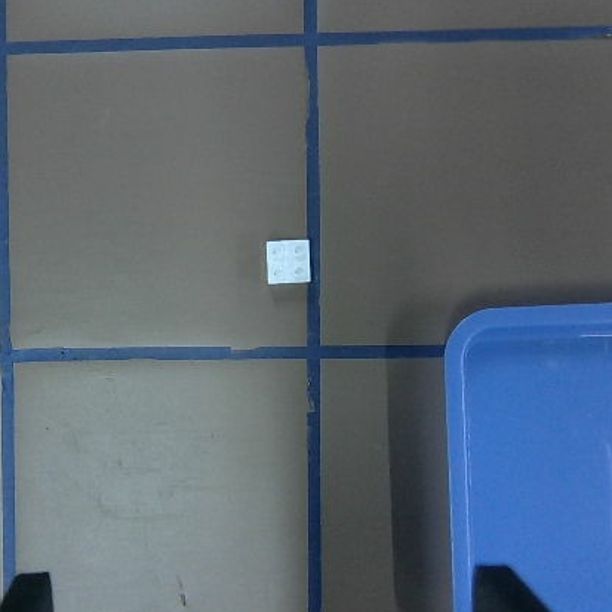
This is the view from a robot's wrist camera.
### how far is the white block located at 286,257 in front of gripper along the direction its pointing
35.9 cm.

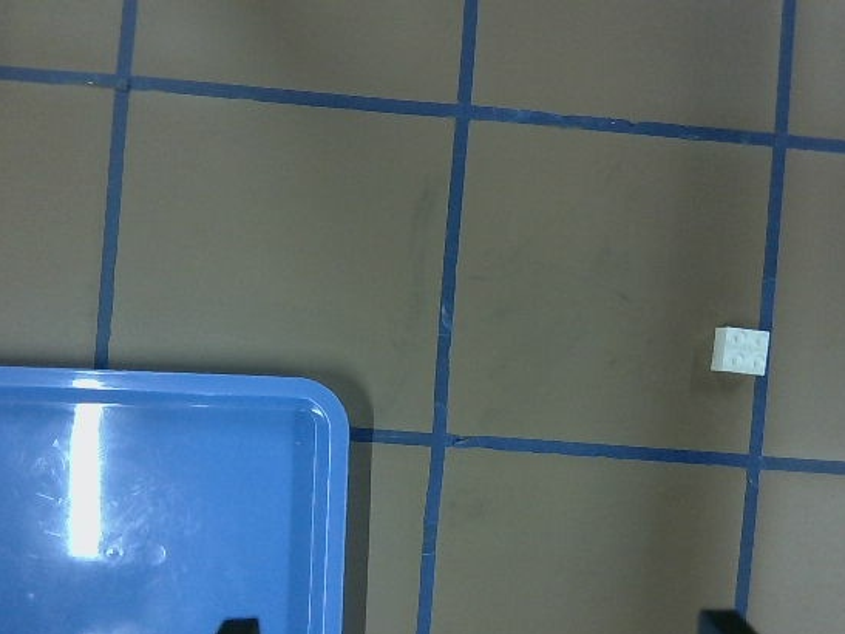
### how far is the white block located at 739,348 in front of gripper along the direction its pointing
37.0 cm.

